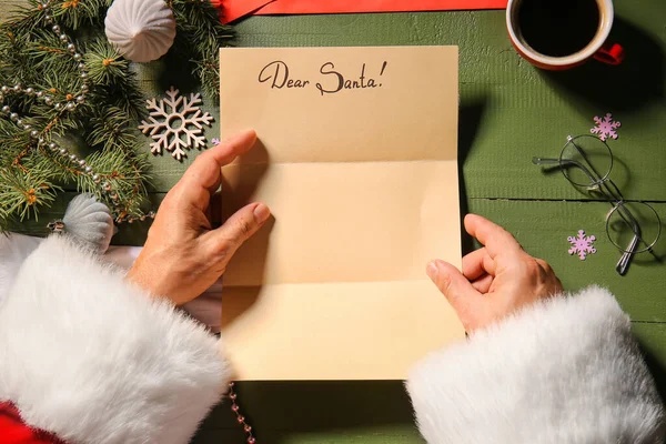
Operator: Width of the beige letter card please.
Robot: 20.9 cm.
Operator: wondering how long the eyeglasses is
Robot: 13.2 cm.
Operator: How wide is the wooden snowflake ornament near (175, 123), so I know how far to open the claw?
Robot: 7.0 cm.
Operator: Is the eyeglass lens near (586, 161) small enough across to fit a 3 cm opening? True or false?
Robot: False.
